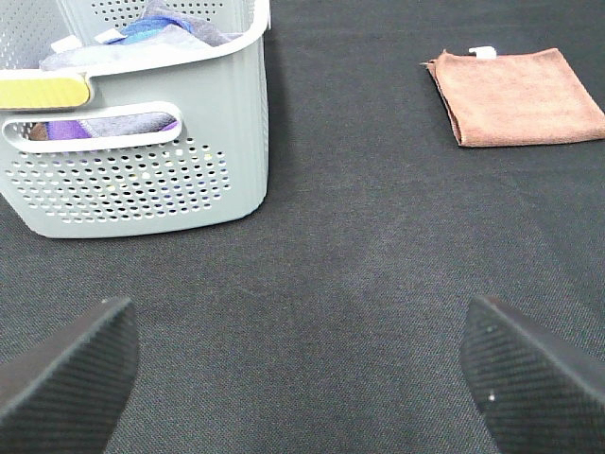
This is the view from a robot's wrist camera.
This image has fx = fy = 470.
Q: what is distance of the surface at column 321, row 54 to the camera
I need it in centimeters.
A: roughly 61.6 cm
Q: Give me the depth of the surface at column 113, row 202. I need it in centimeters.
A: roughly 38.5 cm
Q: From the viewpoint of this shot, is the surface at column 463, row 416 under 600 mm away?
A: yes
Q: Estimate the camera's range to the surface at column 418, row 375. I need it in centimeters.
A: roughly 34.5 cm
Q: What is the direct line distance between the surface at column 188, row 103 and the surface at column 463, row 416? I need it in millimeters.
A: roughly 286 mm
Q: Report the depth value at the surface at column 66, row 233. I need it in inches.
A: roughly 16.3 in
